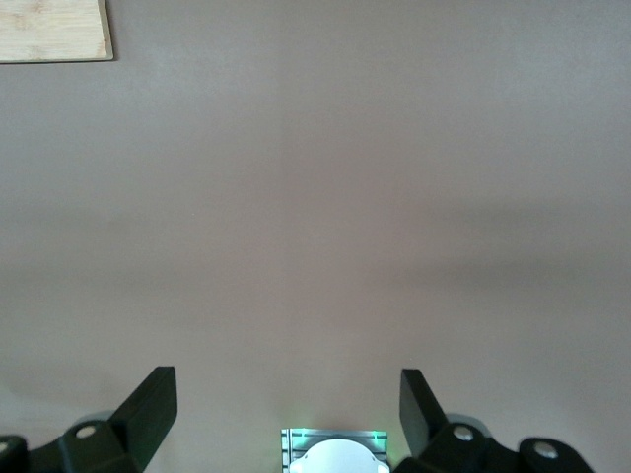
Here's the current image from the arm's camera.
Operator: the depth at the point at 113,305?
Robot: 643 mm
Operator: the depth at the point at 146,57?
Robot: 524 mm
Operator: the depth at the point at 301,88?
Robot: 526 mm
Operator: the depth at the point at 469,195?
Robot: 560 mm
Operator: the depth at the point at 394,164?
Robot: 552 mm
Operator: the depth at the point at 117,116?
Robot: 550 mm
